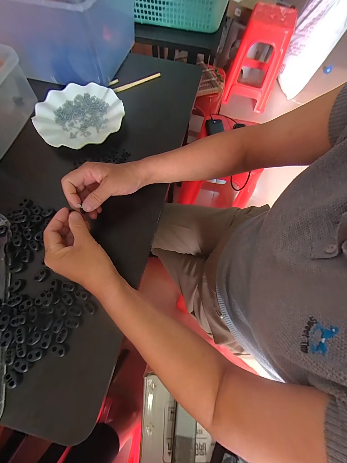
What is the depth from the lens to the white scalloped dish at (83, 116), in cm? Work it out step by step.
Opposite edges: (33, 116), (124, 116)
True span across the view ≈ 20.2 cm
Span in pixels = 124 − 33 = 91 px
Focal length ≈ 180 px
Distance = focal length × true span ÷ span in pixels = 180 × 20.2 ÷ 91 = 40.0 cm
